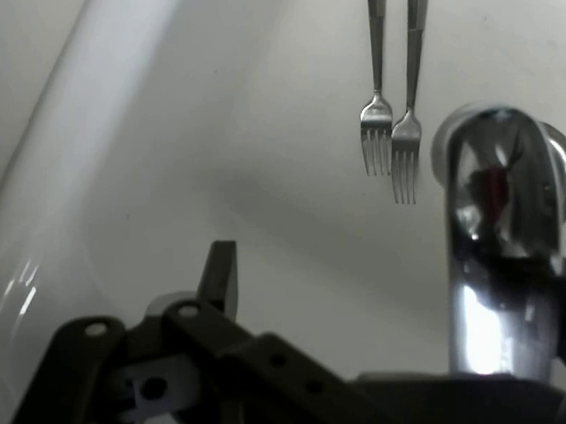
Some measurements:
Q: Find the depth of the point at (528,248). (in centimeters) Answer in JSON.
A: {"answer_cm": 12.8}
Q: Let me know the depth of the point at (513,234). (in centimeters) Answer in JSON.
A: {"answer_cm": 12.9}
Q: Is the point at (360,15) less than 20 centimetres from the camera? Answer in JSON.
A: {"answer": false}
